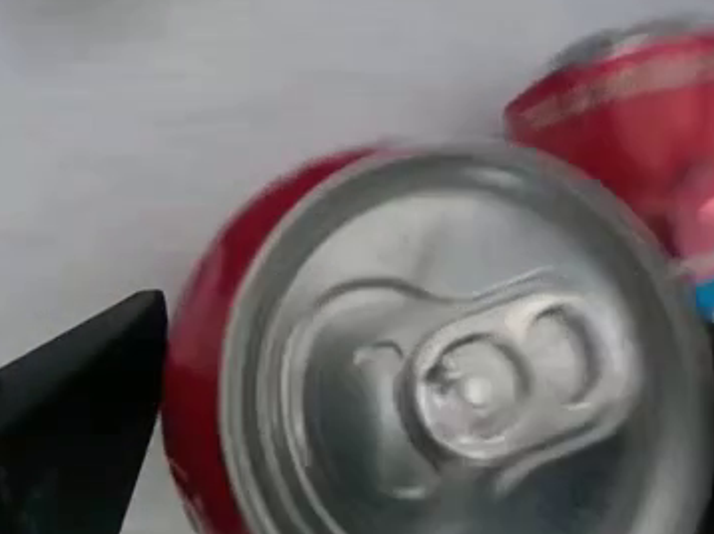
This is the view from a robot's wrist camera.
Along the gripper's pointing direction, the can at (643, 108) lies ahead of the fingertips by 2.3 inches.
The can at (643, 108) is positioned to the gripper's right.
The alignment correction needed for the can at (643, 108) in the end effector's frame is 2.7 inches to the right and 1.0 inches up.
